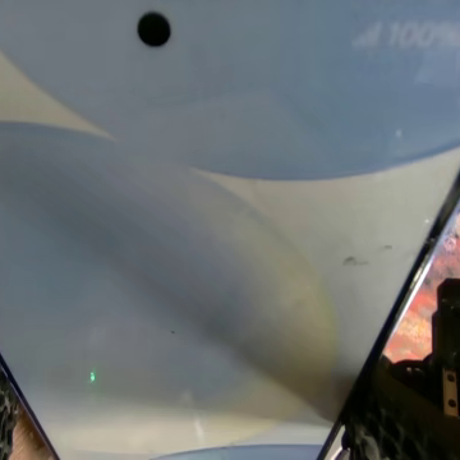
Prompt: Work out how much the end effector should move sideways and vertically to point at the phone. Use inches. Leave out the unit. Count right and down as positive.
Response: [0.0, -2.2]

